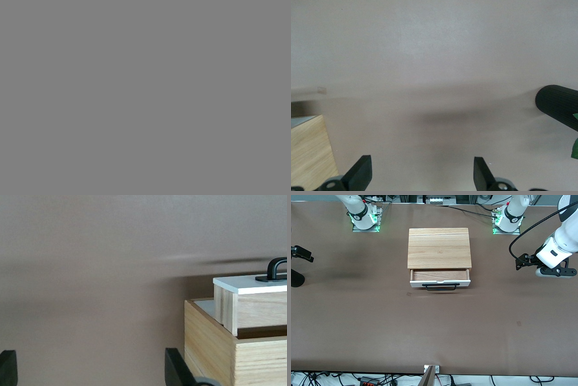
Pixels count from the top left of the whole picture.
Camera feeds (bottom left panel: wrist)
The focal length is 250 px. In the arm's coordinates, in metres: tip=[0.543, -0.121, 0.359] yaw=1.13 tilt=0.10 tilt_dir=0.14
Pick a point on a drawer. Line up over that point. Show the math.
Drawer: pixel (264, 285)
Spot straight below the gripper: (94, 259)
Gap right in the image: about 0.249 m
Gap up in the image: about -0.014 m
Image right, in the arm's axes = (cos(yaw), sin(yaw)) = (cos(1.13), sin(1.13)) = (0.427, 0.904)
Image up, in the arm's axes = (-sin(yaw), cos(yaw)) = (-0.904, 0.427)
Move = gap right * image right + gap up * image up = 0.249 * (0.427, 0.904) + (-0.014) * (-0.904, 0.427) = (0.119, 0.219) m
Goal = tip + move = (0.543, -0.121) + (0.119, 0.219) = (0.662, 0.098) m
Distance to move = sqrt(0.119^2 + 0.219^2) = 0.249 m
Lined up before the move (within 0.02 m)? 0.249 >= 0.02, so no
